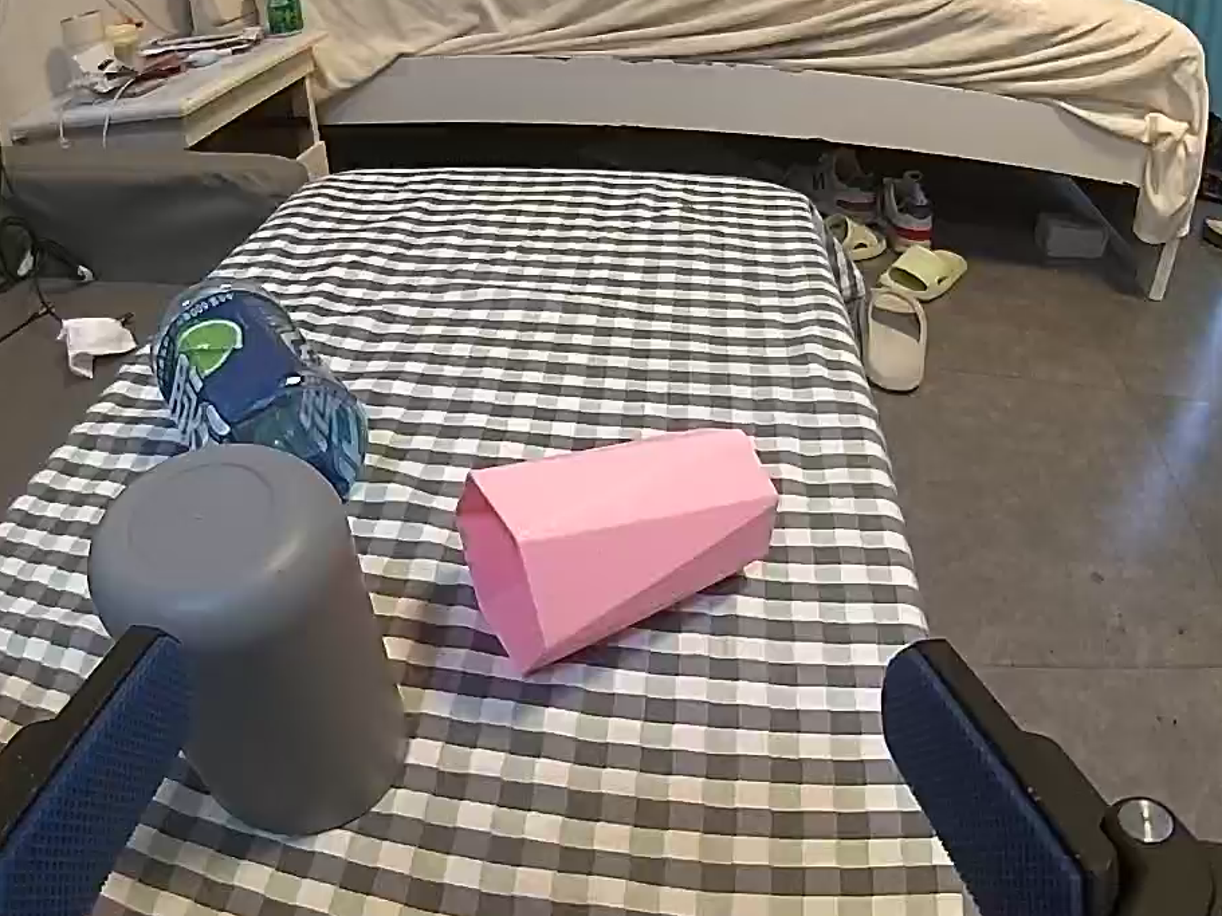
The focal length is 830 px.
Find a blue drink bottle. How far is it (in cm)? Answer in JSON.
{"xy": [256, 397], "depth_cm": 29.7}
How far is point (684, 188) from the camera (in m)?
0.608
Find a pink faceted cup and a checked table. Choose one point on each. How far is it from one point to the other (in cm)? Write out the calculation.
Pink faceted cup: at (619, 545), depth ≈ 24.7 cm
Checked table: at (612, 853), depth ≈ 21.2 cm
Offset across the image ≈ 8.7 cm
Depth offset = 24.7 − 21.2 = 3.5 cm
Straight-line distance = √(offset across the image² + depth offset²) = √(8.7² + 3.5²) = 9.4 cm
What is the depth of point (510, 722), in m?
0.251
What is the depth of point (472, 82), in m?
1.525
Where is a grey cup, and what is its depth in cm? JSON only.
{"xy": [256, 639], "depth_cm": 17.3}
